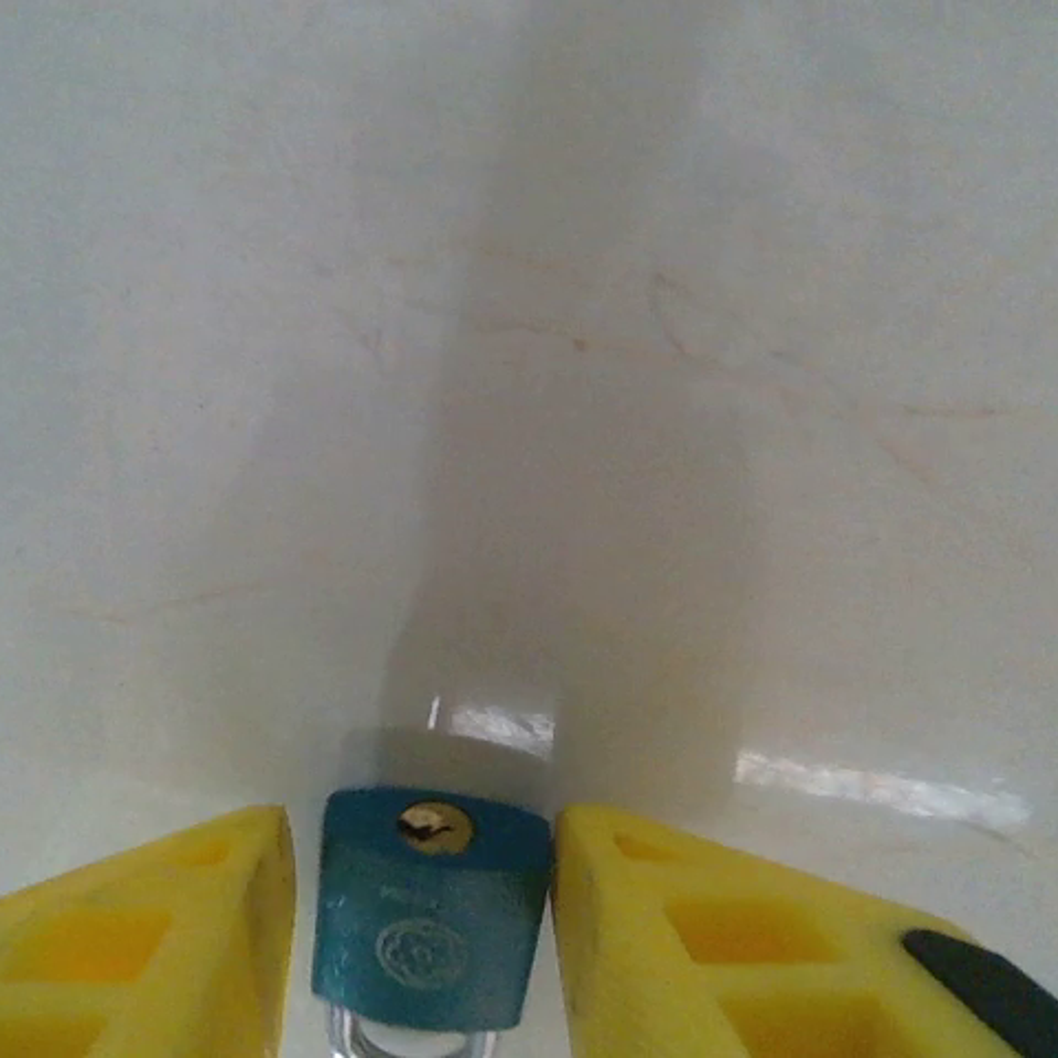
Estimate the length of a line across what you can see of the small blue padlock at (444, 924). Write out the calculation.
Real span: about 2.3 cm
Endpoints: (316, 912), (538, 933)
Apparent span = sqrt((538 - 316)^2 + (933 - 912)^2) = 223 px
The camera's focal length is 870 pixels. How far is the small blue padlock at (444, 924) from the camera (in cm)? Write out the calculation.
Distance from the camera = focal length * real span / apparent span = 870 * 2.3 / 223 = 9.0 cm
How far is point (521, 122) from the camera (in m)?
0.071
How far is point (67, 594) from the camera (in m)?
0.092
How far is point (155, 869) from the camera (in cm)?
7.6
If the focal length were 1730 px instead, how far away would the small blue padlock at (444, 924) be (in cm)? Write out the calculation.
Distance from the camera = focal length * real span / apparent span = 1730 * 2.3 / 223 = 17.8 cm
